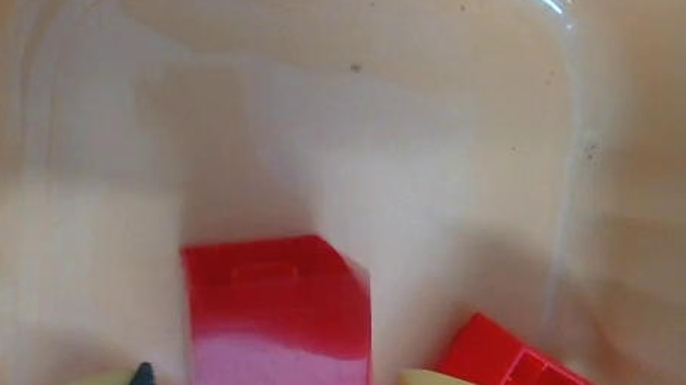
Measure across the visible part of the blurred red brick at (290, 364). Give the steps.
Real size: about 3.1 cm
Edge pixels: (190, 372), (371, 359)
Size in pixels = sqrt((371 - 190)^2 + (372 - 359)^2) = 181 px
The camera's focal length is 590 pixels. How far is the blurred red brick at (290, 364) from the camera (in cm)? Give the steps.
Distance from the camera = focal length * real size / size in pixels = 590 * 3.1 / 181 = 10.1 cm
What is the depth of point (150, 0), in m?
0.12
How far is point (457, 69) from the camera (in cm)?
12.8
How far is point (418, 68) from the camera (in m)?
0.13
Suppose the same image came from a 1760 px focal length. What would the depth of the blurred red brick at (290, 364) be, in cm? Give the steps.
Distance from the camera = focal length * real size / size in pixels = 1760 * 3.1 / 181 = 30.1 cm
